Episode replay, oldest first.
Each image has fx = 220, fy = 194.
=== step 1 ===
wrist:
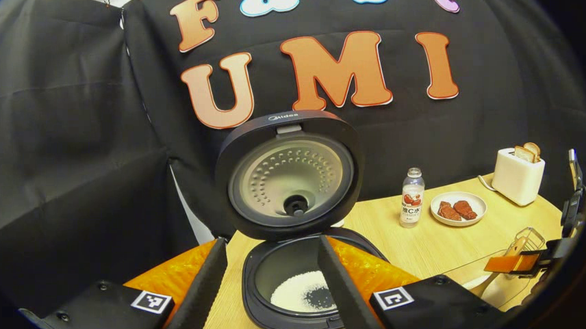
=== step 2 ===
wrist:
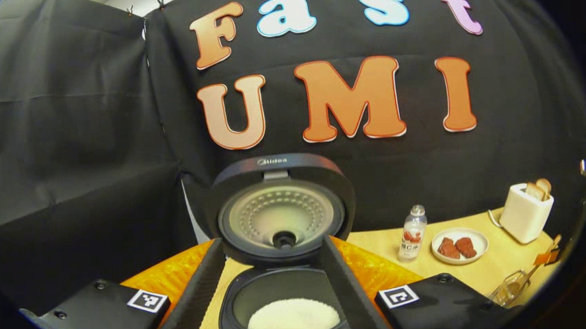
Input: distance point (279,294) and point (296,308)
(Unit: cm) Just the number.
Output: 5.5
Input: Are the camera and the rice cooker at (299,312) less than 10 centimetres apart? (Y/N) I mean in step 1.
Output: N.
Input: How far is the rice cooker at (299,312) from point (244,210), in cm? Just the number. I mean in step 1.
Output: 20.6
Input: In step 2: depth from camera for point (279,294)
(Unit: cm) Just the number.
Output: 38.0
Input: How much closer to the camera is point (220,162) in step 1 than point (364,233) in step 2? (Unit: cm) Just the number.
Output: 46.9
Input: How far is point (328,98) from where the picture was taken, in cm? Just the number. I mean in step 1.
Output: 70.9
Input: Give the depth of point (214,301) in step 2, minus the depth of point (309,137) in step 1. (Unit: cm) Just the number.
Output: 14.8
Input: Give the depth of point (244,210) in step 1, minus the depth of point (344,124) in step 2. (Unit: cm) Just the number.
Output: -35.3
